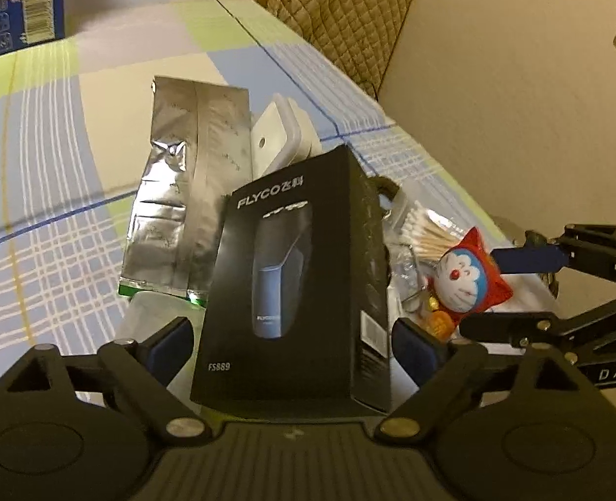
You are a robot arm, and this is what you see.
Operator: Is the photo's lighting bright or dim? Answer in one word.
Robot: Dim
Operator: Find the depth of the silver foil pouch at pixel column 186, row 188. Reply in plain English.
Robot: I'd estimate 7.8 in.
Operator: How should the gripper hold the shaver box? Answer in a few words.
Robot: Grip its sides gently, without crushing it.
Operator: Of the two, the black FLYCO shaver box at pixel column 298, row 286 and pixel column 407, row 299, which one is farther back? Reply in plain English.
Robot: Pixel column 407, row 299 lies farther out.
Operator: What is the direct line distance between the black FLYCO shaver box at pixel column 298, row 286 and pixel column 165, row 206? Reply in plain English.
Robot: About 3.7 in.
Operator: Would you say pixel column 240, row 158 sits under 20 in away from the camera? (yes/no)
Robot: Yes
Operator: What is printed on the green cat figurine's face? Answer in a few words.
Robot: The cat figurine is red, not green.
